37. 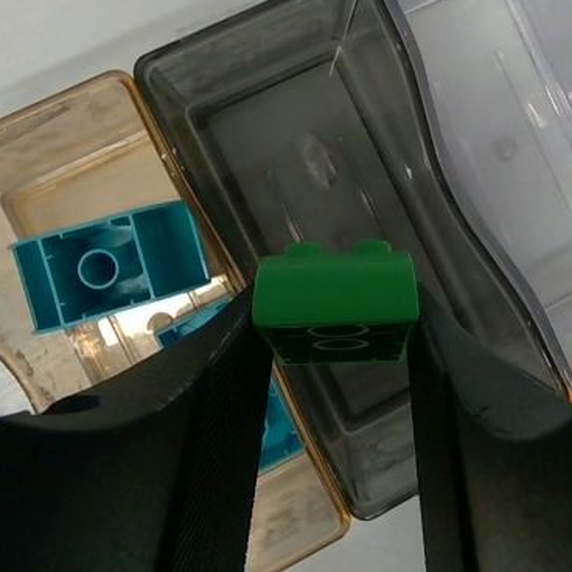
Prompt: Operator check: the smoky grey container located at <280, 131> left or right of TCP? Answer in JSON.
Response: {"result": "left"}

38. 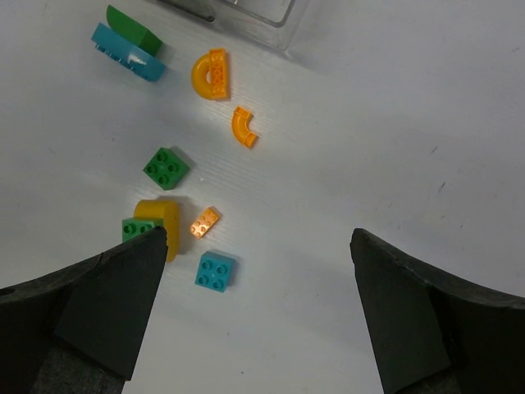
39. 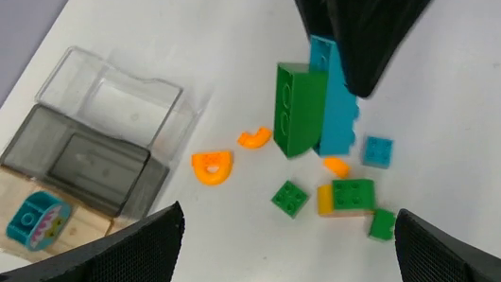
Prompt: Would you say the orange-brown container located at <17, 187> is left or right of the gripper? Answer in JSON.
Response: {"result": "left"}

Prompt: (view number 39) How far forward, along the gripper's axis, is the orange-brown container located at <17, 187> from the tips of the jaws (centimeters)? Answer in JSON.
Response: {"result_cm": 17.4}

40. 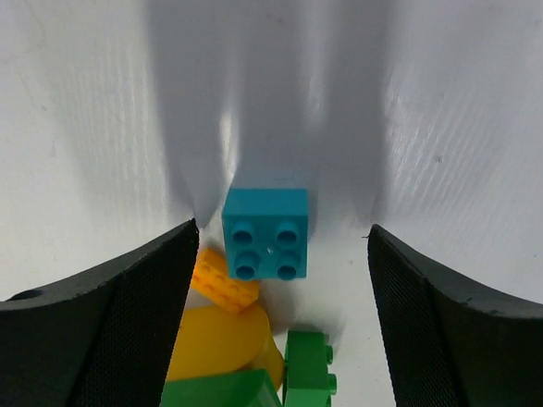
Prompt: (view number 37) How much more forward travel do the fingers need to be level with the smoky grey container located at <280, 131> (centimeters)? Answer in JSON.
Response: {"result_cm": 10.6}

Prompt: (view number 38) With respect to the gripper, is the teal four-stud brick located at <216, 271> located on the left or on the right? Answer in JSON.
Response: {"result": "left"}

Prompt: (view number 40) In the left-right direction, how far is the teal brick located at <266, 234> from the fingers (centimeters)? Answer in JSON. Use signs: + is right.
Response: {"right_cm": -0.4}

